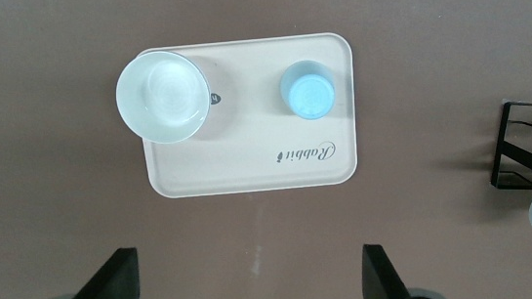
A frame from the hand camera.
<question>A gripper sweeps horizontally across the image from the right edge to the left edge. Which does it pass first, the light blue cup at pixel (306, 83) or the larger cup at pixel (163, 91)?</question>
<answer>the light blue cup</answer>
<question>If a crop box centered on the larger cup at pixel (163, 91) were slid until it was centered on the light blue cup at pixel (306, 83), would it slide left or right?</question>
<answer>right</answer>
